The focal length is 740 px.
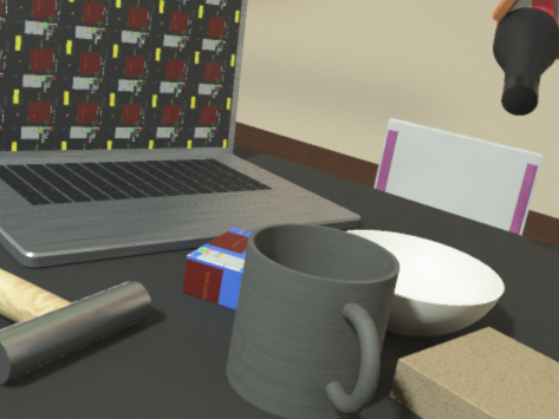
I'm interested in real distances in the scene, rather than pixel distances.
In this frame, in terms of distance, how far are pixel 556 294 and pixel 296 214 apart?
0.830ft

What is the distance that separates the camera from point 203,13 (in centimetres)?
83.7

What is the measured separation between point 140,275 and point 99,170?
226mm

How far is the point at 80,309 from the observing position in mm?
433

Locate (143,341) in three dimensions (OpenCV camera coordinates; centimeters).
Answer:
(-8.4, 8.2, 46.2)

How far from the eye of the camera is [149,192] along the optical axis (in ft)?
2.31

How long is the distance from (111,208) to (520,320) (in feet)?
1.18

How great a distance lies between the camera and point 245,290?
41.6cm

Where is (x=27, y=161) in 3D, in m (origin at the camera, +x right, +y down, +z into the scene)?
(-0.251, -0.048, 0.740)

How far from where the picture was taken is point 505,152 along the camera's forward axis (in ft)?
6.30

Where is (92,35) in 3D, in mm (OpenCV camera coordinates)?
(-192, -179, 758)

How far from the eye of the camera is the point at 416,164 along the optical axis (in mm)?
2020

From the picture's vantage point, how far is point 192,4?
0.82 meters

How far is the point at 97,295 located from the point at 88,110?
371 mm

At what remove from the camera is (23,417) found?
371mm

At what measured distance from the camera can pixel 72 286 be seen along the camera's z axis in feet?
1.70
